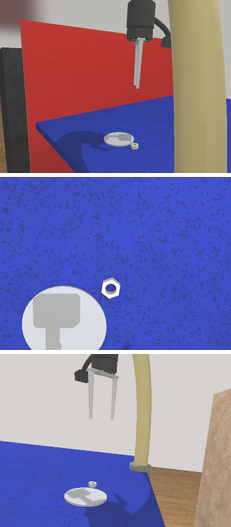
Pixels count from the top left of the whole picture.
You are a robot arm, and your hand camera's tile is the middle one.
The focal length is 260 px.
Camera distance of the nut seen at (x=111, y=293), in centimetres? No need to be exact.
Approximately 29 cm.
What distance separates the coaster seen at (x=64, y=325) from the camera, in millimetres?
Approximately 299 mm.
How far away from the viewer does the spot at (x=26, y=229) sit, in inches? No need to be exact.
Approximately 11 in.
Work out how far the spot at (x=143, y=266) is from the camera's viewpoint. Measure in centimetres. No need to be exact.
Approximately 29 cm.
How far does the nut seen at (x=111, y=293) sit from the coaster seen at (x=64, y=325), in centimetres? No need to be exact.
Approximately 7 cm.
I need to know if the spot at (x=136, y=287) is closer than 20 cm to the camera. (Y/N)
N.
